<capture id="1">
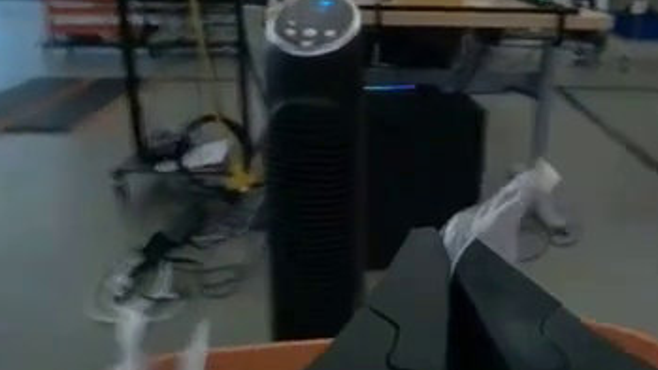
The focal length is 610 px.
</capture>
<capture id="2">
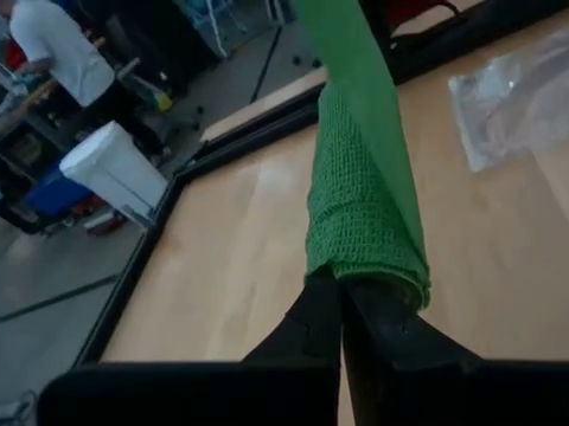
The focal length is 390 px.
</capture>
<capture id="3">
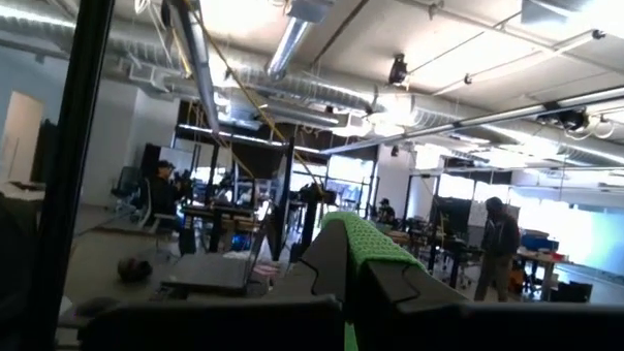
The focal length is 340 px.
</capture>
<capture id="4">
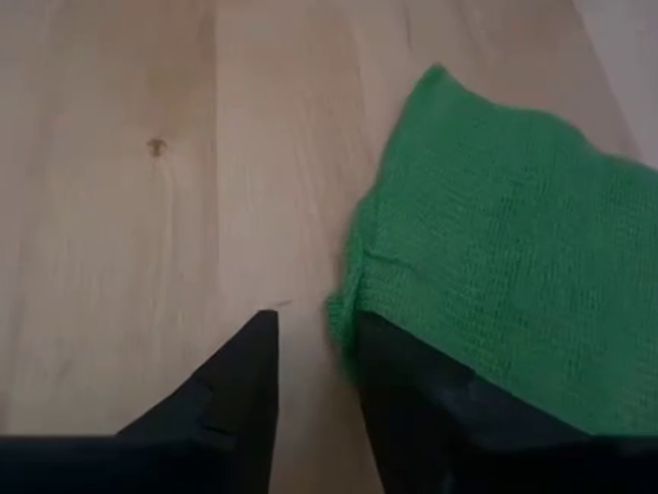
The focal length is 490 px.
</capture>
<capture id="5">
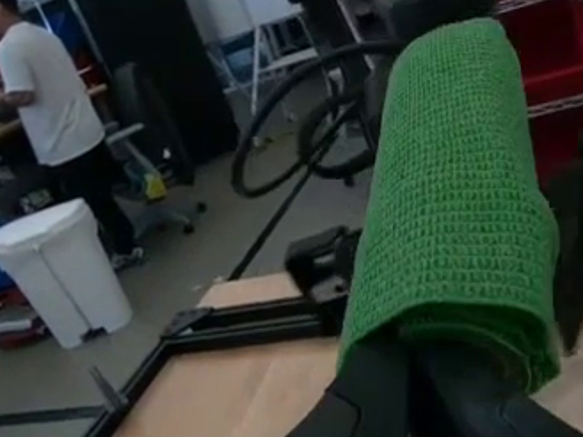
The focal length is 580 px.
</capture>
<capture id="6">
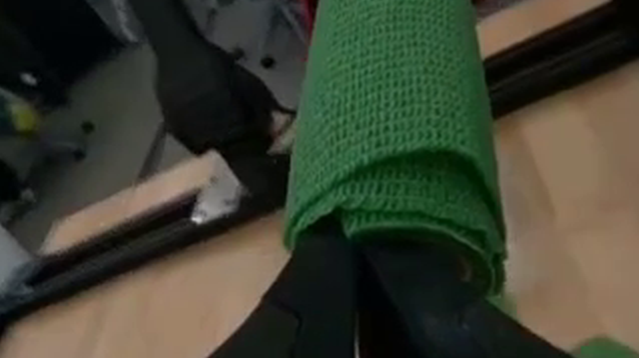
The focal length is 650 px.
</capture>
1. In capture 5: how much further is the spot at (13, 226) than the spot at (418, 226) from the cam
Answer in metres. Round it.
2.6
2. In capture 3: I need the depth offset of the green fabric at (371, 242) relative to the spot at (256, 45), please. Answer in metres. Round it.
-4.3
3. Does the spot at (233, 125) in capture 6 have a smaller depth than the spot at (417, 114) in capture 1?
Yes
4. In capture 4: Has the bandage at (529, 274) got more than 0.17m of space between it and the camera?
No
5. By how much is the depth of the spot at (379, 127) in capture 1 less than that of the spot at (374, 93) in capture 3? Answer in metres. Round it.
2.8
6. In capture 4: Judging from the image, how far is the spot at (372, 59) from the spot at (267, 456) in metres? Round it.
0.1
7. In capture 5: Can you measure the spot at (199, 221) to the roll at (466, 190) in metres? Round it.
3.8
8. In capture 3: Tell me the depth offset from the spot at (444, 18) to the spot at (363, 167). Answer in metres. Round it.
2.2
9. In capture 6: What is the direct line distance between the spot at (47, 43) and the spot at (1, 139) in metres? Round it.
1.1
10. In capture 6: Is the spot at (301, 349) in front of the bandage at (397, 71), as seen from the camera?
Yes
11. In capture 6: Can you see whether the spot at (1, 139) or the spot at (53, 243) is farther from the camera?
spot at (1, 139)
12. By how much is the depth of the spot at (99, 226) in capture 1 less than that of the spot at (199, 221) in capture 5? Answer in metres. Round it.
1.3
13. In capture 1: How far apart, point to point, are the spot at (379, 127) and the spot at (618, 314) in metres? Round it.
1.0
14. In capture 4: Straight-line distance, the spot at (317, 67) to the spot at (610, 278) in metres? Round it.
0.1
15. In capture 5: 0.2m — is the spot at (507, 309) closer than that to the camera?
Yes
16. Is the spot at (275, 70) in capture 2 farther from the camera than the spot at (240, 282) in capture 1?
Yes
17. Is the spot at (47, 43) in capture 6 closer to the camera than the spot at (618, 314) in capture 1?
No
